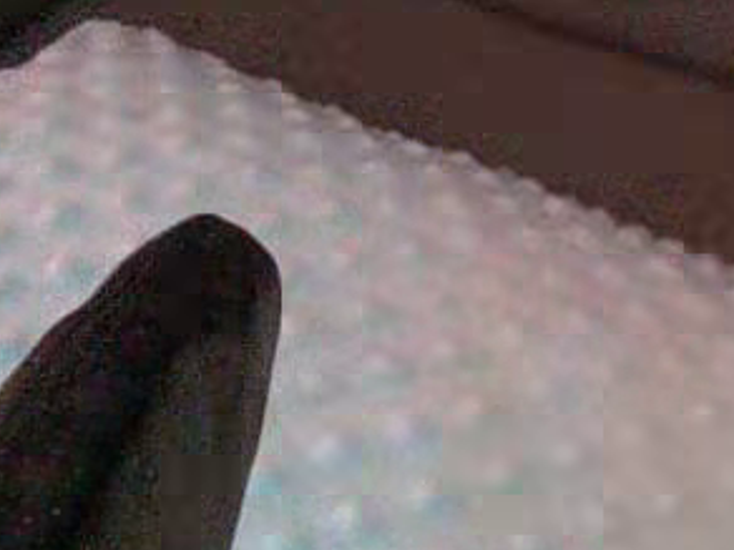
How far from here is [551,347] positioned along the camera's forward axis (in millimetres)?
291

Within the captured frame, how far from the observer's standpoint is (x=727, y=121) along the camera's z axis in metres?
0.48

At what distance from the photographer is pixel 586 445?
0.27m

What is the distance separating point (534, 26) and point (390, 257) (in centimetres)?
25.1

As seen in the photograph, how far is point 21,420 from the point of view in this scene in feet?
0.23

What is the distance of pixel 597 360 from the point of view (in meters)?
0.29

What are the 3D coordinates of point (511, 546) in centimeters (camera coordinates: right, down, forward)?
(3.7, 6.8, 25.6)

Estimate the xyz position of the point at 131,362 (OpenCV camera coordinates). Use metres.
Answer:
(-0.016, 0.006, 0.077)

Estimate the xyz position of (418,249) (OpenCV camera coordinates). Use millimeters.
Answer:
(17, -8, 318)

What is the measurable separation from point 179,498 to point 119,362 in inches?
0.43

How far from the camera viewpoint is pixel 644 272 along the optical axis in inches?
12.44

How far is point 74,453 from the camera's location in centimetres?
6.9

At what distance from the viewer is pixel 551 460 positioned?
0.27 metres

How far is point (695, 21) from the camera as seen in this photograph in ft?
1.57

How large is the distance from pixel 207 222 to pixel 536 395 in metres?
0.19
